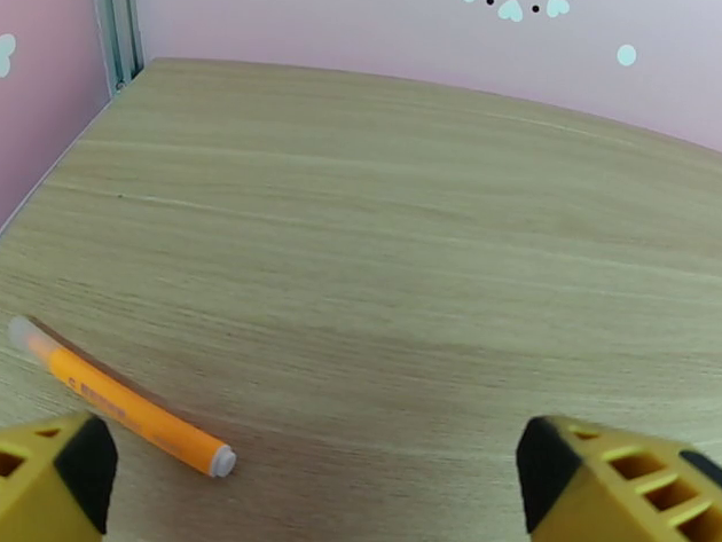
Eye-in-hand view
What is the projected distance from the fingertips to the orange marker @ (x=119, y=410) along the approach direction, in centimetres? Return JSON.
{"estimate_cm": 6.5}

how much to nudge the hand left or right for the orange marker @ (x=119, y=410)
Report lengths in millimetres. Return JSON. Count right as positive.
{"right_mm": -82}

